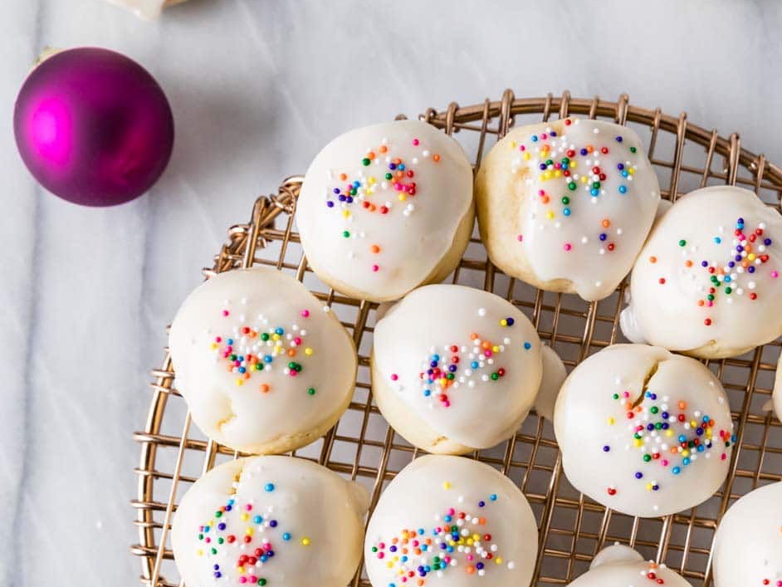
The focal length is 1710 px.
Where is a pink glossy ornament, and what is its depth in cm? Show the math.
Location: (93, 126)
Endpoints: (31, 71), (156, 180)
Span in the image = √((156 − 31)² + (180 − 71)²) = 166 px
Physical span ≈ 4.7 cm
Distance from the camera = focal length × physical span ÷ span in the image = 1710 × 4.7 ÷ 166 = 48.4 cm
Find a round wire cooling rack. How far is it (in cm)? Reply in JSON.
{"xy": [564, 535], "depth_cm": 51.4}
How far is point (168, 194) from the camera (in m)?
0.53
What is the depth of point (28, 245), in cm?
53.3
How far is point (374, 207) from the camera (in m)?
0.46
